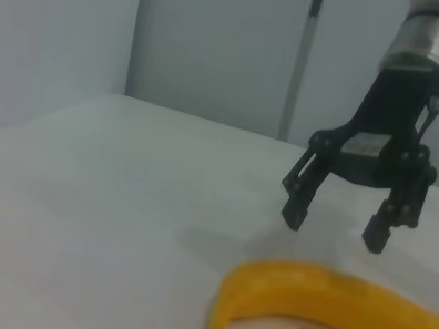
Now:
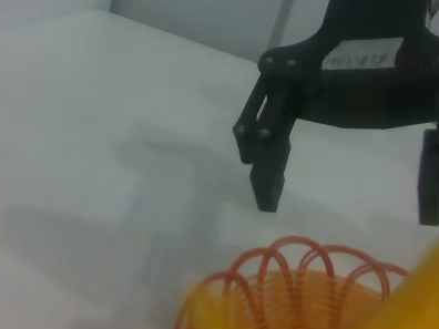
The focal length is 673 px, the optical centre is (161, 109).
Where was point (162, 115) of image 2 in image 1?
[179, 198]
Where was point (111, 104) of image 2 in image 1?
[129, 190]
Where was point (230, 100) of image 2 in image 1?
[245, 178]
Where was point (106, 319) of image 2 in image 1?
out of view
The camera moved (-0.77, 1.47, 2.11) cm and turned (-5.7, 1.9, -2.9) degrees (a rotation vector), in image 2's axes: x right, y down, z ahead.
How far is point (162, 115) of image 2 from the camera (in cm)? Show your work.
Same point in image 1: (179, 198)
Lens distortion: small
Without the rotation = (179, 198) rotated by (5.7, -1.9, 2.9) degrees = (154, 131)
Disparity in y = 131 - 115 = 16 px
Pixels from centre = 131 - 109 = 22 px
Depth = (focal length * move down - pixels from centre * move ahead) / disparity = (673 * 1.47 - 22 * 2.11) / 16 = (989.31 - 46.42) / 16 = 942.89 / 16 = 58.9 cm
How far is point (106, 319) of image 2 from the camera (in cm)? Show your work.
Same point in image 1: out of view, so can't triangulate
Estimated depth: about 33.5 cm
